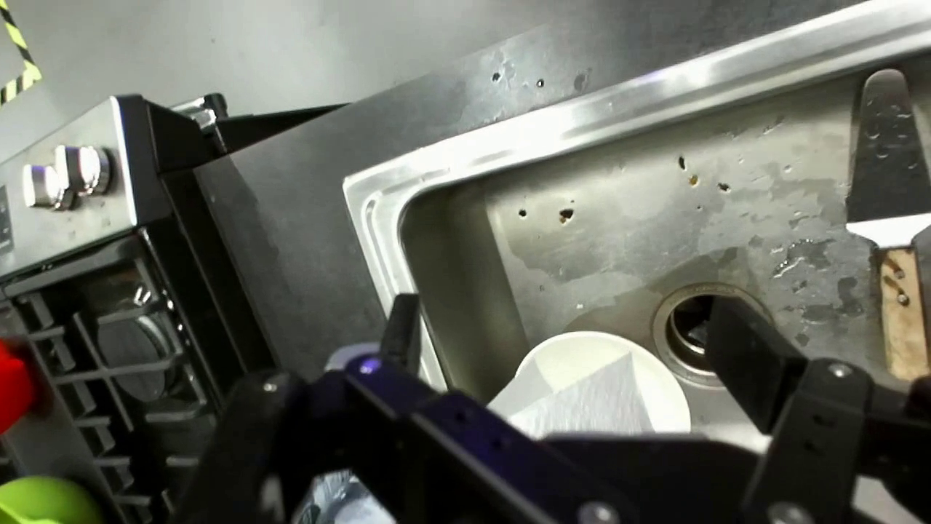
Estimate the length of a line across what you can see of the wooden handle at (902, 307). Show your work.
True span ≈ 11.6 cm
Endpoints: (896, 249), (910, 380)
Span in the image = sqrt((910 - 896)^2 + (380 - 249)^2) = 132 px
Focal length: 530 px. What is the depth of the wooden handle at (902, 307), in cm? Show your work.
Distance from the camera = focal length * true span / span in the image = 530 * 11.6 / 132 = 46.6 cm
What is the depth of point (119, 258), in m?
0.533
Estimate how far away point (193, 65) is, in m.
1.640
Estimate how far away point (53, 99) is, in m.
1.939
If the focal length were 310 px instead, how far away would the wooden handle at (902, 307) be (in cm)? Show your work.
Distance from the camera = focal length * true span / span in the image = 310 * 11.6 / 132 = 27.2 cm
